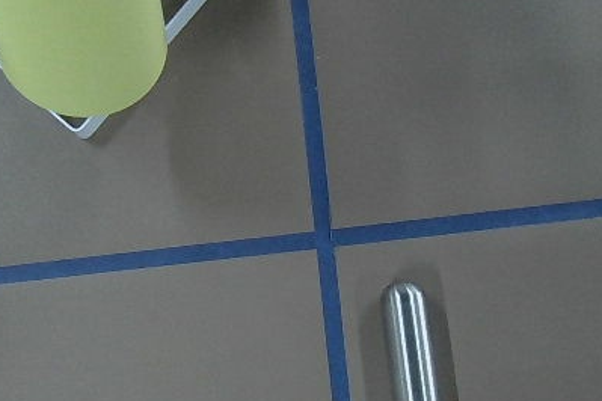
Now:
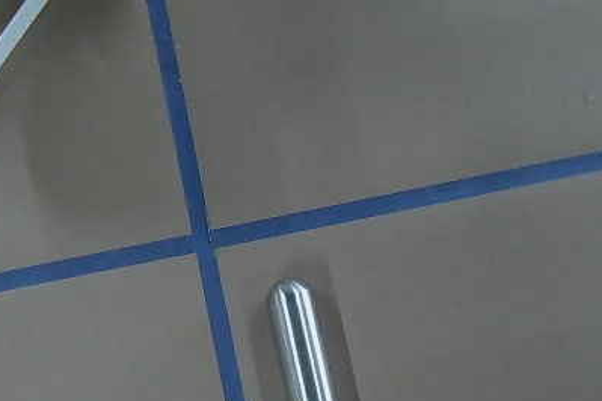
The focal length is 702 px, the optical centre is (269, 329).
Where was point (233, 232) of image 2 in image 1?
[353, 233]
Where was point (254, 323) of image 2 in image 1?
[365, 319]
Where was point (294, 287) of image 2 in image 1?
[410, 289]
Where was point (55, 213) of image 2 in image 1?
[190, 201]
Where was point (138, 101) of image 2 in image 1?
[275, 105]
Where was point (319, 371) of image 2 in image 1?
[425, 370]
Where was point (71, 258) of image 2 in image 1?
[201, 244]
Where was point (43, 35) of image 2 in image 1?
[193, 37]
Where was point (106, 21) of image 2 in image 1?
[253, 29]
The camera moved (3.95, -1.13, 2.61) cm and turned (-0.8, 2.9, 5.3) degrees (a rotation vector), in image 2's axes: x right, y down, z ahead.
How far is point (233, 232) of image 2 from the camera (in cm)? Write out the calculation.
Same point in image 1: (353, 233)
Lens distortion: small
With the camera's turn undone = (353, 233) rotated by (0.8, -2.9, -5.3) degrees = (308, 218)
Shift in x = 308 - 233 = 75 px
Pixels from centre = 308 - 269 = 39 px
Depth = (focal length * move right - pixels from centre * move ahead) / shift = (702 * 3.95 - 39 * 2.61) / 75 = (2772.9 - 101.79) / 75 = 2671.11 / 75 = 35.6 cm
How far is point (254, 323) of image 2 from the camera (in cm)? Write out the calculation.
Same point in image 1: (365, 319)
Lens distortion: small
With the camera's turn undone = (365, 319) rotated by (0.8, -2.9, -5.3) degrees = (327, 302)
Shift in x = 327 - 254 = 73 px
Pixels from centre = 327 - 269 = 58 px
Depth = (focal length * move right - pixels from centre * move ahead) / shift = (702 * 3.95 - 58 * 2.61) / 73 = (2772.9 - 151.38) / 73 = 2621.52 / 73 = 35.9 cm
